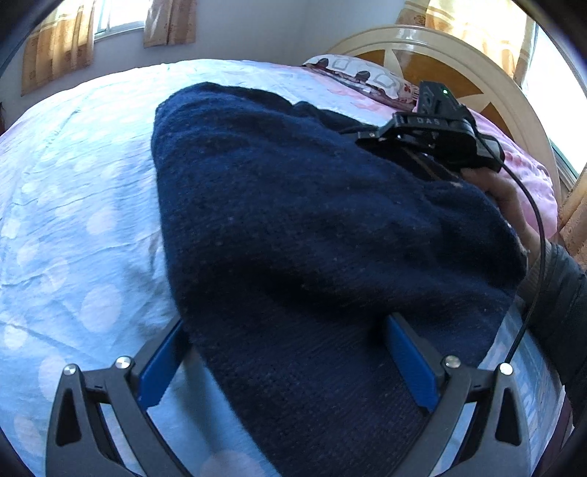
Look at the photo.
What distance separates the spot at pixel (379, 150) from the camera? A rough figure will do. Answer: 7 inches
From where the camera stands, is the spot at pixel (369, 87) or the spot at pixel (420, 311) closer? Answer: the spot at pixel (420, 311)
Tell me the distance between the camera and the spot at pixel (460, 150). A rough figure will do. Answer: 7 inches
